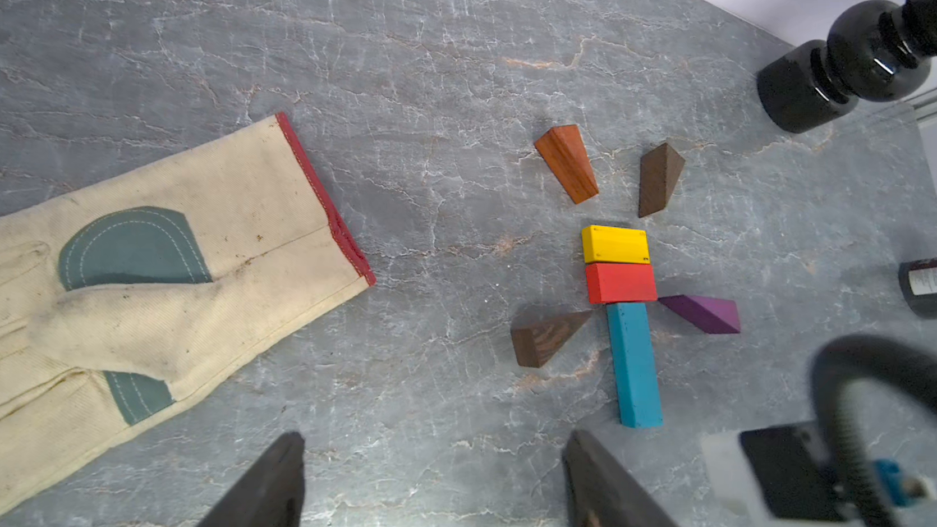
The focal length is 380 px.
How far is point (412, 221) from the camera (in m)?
0.29
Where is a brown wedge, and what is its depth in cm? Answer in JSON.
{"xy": [547, 338], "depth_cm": 26.9}
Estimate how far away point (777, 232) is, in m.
0.42
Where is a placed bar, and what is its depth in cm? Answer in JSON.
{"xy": [632, 365], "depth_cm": 30.2}
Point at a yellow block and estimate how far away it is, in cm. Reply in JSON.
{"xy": [614, 244], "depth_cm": 32.6}
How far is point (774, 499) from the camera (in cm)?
14.3
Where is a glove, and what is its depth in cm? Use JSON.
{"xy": [116, 315], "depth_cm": 20.1}
